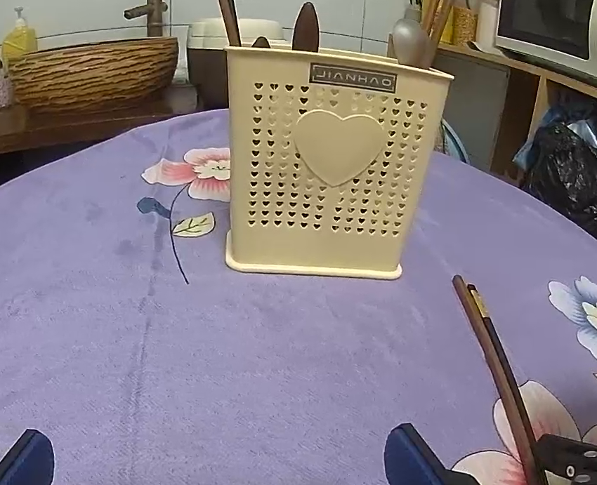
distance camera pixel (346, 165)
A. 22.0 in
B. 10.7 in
B
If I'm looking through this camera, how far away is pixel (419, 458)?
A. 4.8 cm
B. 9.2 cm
B
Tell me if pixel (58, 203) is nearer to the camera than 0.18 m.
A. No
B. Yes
A
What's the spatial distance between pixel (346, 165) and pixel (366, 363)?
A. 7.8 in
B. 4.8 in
B
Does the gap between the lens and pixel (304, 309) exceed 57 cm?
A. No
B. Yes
A
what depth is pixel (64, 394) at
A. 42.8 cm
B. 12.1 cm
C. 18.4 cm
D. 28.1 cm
C
